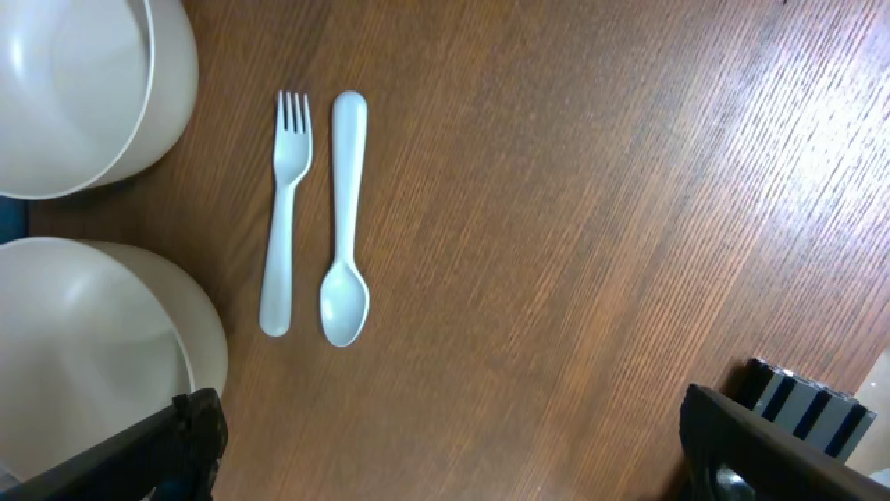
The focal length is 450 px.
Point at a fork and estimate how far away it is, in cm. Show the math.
Location: (292, 157)
Endpoints: (277, 336), (298, 93)
Size in the image = sqrt((298 - 277)^2 + (336 - 93)^2) = 244 px
Actual size: about 16.2 cm
Distance = focal length * actual size / size in the image = 450 * 16.2 / 244 = 29.9 cm
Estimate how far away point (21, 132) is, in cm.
29.1
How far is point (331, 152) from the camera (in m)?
0.289
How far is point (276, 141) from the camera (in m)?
0.290
